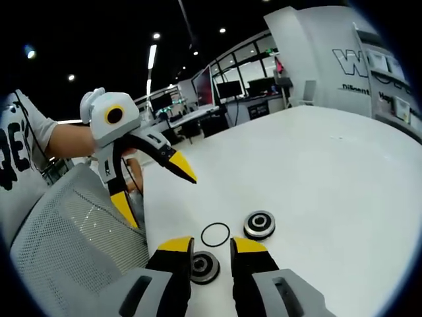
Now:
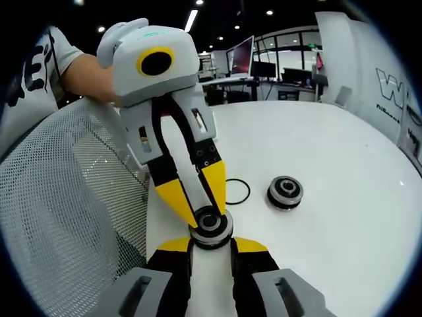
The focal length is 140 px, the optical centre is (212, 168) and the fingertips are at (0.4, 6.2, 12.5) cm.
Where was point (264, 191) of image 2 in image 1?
[241, 228]
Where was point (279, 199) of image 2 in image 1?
[254, 234]
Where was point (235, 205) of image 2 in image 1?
[218, 246]
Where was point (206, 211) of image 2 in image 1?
[194, 257]
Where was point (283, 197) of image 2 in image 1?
[256, 232]
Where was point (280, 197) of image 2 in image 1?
[254, 232]
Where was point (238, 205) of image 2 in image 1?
[220, 246]
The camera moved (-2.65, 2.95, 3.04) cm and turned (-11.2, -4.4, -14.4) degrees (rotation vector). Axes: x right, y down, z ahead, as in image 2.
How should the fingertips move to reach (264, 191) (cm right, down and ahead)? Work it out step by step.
In image 1: (241, 228)
Lens distortion: small
With the camera's turn undone = (241, 228) rotated by (11.2, 4.4, 14.4) degrees = (238, 205)
Parallax in x = 238 - 264 = -26 px
Pixels from centre = 238 - 212 = 26 px
Depth = (focal length * move right - pixels from centre * move ahead) / parallax = (140 * (-2.65) - 26 * 3.04) / (-26) = (-371 - 79.04) / (-26) = -450.04 / (-26) = 17.3 cm
Right of the camera ~ 6.9 cm
Down from the camera ~ 3.0 cm
Offset = (right, down, depth) - fingertips = (6.9, 3.0, 17.3) - (0.4, 6.2, 12.5) = (6.5, -3.2, 4.8) cm
Is that point where the fingertips would close? no
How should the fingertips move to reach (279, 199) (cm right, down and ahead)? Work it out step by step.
In image 1: (254, 234)
Lens distortion: too large to triangulate
Depth by eye ~ 13.2 cm
Right of the camera ~ 7.1 cm
Down from the camera ~ 3.3 cm
Offset = (right, down, depth) - fingertips = (7.1, 3.3, 13.2) - (0.4, 6.2, 12.5) = (6.7, -2.9, 0.7) cm
Is that point where the fingertips would close? no
